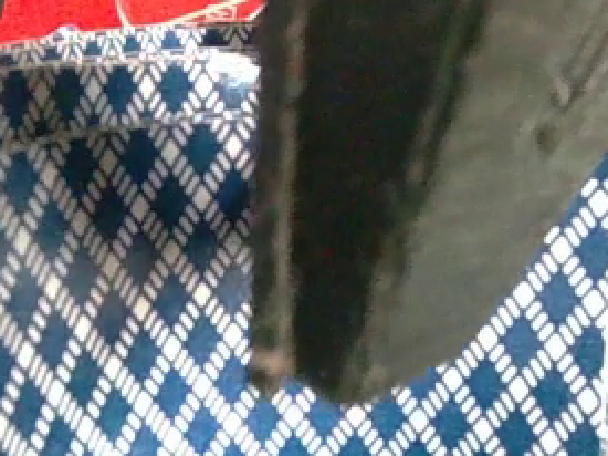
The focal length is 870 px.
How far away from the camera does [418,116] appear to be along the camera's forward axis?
32mm

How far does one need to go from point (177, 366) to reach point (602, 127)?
0.029 metres

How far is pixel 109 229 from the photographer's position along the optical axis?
51 mm

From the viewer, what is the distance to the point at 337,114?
0.034 meters

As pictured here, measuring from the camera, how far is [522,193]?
0.141 feet

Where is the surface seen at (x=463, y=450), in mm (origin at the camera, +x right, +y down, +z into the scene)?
(10, 14, 59)

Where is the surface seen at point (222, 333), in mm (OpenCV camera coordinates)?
(-5, 7, 56)

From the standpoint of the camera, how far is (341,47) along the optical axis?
0.106ft

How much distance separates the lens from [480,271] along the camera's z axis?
4.5 cm

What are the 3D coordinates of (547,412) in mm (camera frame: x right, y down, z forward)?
(16, 12, 59)

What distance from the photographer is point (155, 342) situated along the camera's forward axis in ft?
0.178

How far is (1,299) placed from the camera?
4.8 centimetres

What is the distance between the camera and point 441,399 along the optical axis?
0.058 metres
